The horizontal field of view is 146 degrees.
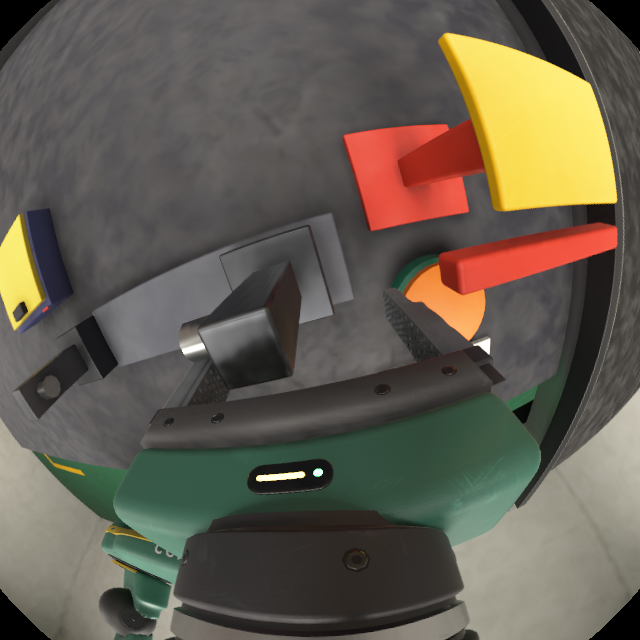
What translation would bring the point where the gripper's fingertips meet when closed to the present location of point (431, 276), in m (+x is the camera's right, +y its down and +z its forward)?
(0.101, -0.038, 0.013)

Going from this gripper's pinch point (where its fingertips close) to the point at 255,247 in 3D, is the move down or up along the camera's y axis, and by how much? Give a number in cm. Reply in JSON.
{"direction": "up", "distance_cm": 5.2}

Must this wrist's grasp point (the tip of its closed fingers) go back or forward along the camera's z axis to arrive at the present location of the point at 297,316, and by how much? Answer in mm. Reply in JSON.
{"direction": "back", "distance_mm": 47}

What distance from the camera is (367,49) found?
140mm

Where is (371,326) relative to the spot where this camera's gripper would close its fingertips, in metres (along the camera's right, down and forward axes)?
(0.058, 0.006, 0.067)

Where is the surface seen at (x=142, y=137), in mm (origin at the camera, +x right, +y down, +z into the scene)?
(-181, -187, 163)

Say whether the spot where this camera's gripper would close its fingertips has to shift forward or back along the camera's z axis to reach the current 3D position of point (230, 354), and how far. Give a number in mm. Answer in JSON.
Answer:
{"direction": "back", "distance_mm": 96}

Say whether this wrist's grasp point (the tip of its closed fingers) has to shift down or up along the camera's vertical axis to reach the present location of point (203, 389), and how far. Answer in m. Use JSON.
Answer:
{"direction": "down", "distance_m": 0.034}

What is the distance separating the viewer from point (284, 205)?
0.205m

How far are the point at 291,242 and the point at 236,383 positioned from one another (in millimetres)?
109

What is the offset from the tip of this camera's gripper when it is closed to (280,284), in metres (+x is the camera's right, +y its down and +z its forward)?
(-0.012, -0.018, -0.070)

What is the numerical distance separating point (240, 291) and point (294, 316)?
0.030 metres

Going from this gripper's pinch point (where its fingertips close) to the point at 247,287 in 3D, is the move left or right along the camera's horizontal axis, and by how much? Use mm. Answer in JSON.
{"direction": "left", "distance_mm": 31}

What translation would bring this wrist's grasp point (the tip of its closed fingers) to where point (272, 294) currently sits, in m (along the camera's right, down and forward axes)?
(-0.013, -0.011, -0.088)

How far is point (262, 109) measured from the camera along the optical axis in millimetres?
167

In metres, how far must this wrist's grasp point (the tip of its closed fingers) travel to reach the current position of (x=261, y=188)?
0.126

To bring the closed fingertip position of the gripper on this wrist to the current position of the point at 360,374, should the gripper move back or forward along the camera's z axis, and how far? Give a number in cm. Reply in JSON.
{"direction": "forward", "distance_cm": 8.9}

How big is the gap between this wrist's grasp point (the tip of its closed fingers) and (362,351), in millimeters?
98

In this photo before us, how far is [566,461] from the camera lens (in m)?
1.956

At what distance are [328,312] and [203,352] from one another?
0.335 ft
